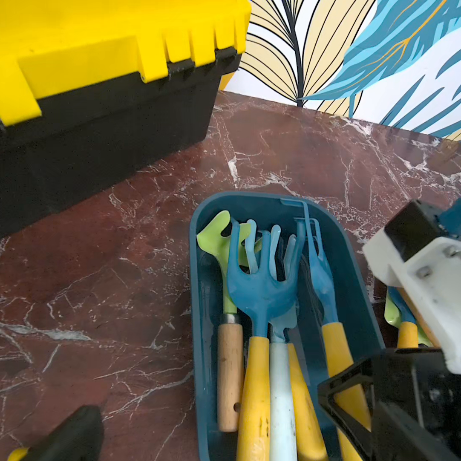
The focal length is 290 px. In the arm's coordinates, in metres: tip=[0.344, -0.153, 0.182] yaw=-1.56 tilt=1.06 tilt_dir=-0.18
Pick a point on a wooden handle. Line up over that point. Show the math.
Wooden handle: pixel (229, 334)
Going straight down, the gripper lands at: (170, 433)
Error right in the image ≈ 0.040 m
Error up in the image ≈ 0.071 m
Image right, in the arm's axes = (cos(yaw), sin(yaw)) = (cos(-1.56), sin(-1.56)) = (0.011, -1.000)
Image up, in the arm's axes = (-sin(yaw), cos(yaw)) = (1.000, 0.011)
Move = error right × image right + error up × image up = 0.040 × (0.011, -1.000) + 0.071 × (1.000, 0.011) = (0.071, -0.039) m
Target = tip + move = (0.344, -0.153) + (0.071, -0.039) = (0.415, -0.192) m
Distance to move = √(0.071² + (-0.039)²) = 0.081 m
Lined up to begin with (within 0.02 m)? 0.081 ≥ 0.02, so no
